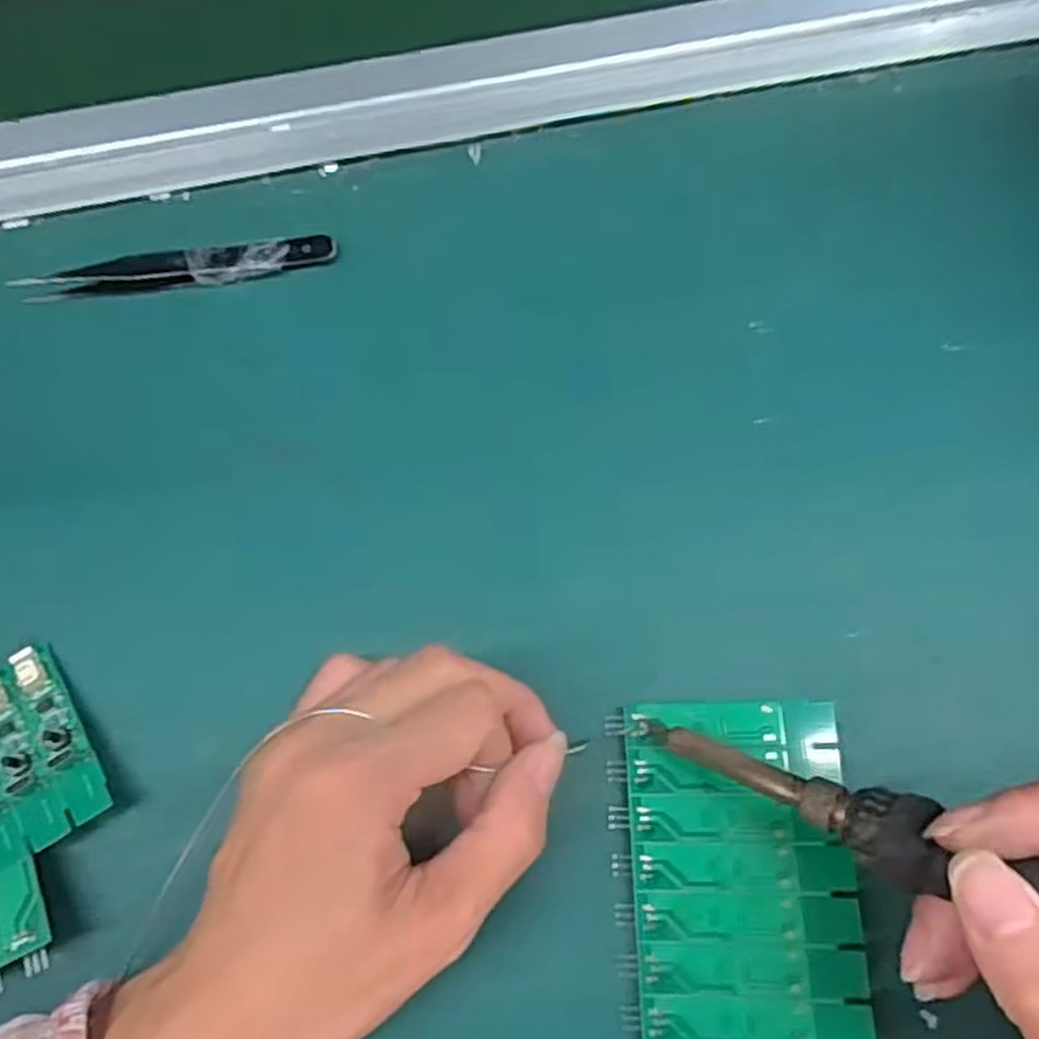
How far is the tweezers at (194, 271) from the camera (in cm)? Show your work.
Edge pixels: (10, 287), (338, 252)
Actual span across the line of sight ≈ 12.2 cm
Span in the image = √((338 - 10)² + (287 - 252)²) = 330 px
Focal length ≈ 810 px
Distance from the camera = focal length × actual span / span in the image = 810 × 12.2 / 330 = 29.9 cm
